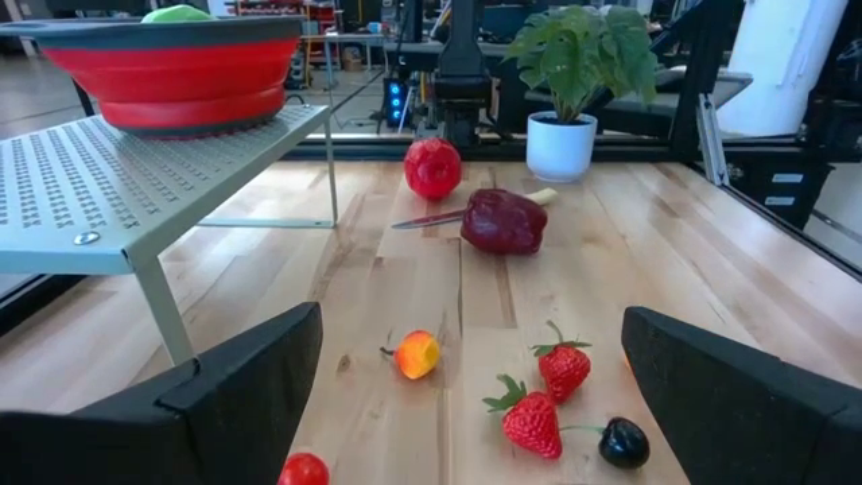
Prompt: how much further does the gripper need to advance to be level with the strawberry at pixel <531, 429>
1) 10.2 centimeters
2) 7.1 centimeters
Response: 1)

Prompt: Tell me the distance from the viewpoint to the small orange fruit at pixel <418, 352>.
1) 16.3 centimeters
2) 56.7 centimeters
3) 30.4 centimeters
Response: 3)

Prompt: Please state the horizontal and vertical adjustment that aligns the gripper's axis with the strawberry at pixel <531, 429>.
1) left: 4.5 centimeters, then up: 12.8 centimeters
2) right: 4.5 centimeters, then down: 12.8 centimeters
3) left: 4.5 centimeters, then down: 12.8 centimeters
4) right: 4.5 centimeters, then up: 12.8 centimeters
Response: 2)

